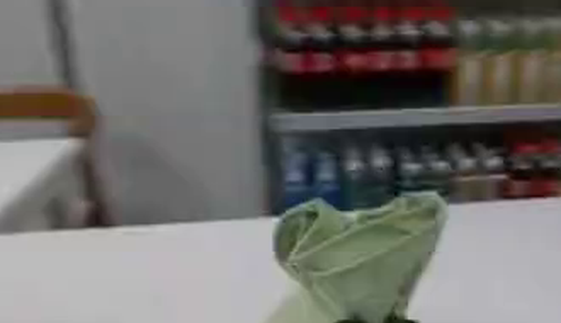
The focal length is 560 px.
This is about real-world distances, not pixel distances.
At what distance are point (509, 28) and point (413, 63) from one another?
24.7 cm

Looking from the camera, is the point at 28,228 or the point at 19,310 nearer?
the point at 19,310

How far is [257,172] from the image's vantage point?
1.999 m

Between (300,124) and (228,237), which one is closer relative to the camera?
(228,237)

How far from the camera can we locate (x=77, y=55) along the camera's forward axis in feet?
6.213

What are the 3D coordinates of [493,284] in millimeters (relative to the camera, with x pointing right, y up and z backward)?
(191, -110, -478)

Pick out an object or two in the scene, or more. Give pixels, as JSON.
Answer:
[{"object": "twisted green cloth", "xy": [357, 249]}]

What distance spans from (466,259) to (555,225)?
0.433ft

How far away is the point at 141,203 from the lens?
2055 mm

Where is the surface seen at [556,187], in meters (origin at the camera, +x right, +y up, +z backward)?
(0.728, -0.068, -1.403)

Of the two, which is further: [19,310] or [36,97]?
[36,97]

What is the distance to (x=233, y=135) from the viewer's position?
6.419 ft

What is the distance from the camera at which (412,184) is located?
1.404m

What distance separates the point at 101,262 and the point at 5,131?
146.5 cm

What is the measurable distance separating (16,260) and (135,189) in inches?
57.91

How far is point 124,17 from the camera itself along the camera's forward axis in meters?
1.854

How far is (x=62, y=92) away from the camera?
161.7cm

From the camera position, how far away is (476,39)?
1324 millimetres
